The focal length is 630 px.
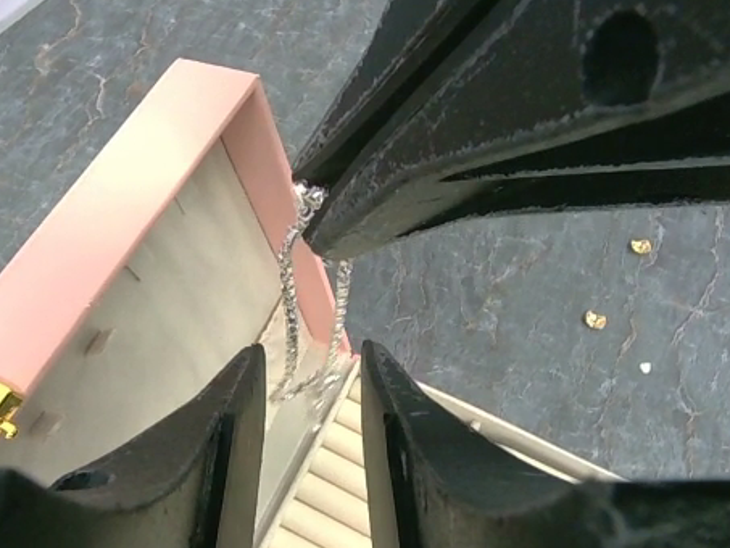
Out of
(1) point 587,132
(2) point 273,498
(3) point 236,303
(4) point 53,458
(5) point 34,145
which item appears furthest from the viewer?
(5) point 34,145

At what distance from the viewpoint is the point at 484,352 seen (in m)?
0.397

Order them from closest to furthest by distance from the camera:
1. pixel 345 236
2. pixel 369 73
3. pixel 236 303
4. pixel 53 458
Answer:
pixel 369 73, pixel 345 236, pixel 53 458, pixel 236 303

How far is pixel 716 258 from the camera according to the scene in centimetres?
43.8

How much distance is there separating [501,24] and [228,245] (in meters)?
0.168

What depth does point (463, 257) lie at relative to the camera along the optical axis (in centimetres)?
42.8

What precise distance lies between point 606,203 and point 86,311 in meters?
0.108

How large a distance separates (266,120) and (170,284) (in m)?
0.059

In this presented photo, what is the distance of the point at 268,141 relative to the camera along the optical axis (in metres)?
0.186

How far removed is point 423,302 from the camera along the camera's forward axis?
411 millimetres

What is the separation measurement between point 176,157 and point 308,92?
13.83 inches

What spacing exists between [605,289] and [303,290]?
0.234 meters

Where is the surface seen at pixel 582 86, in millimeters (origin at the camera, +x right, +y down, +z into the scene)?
(20, -17, 59)

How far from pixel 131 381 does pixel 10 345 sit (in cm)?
6.6

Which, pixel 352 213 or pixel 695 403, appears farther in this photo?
pixel 695 403

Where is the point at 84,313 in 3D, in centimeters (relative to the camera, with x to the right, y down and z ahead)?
(-6.3, 0.9, 13.7)

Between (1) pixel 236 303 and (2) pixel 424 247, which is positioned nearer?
(1) pixel 236 303

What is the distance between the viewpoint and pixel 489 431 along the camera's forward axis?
0.974 feet

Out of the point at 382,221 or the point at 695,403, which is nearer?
the point at 382,221

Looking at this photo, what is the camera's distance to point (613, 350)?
0.402 metres

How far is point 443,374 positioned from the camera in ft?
1.276

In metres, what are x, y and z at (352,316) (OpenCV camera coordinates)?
(-0.009, 0.027, 0.405)

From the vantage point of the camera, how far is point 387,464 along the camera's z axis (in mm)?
93
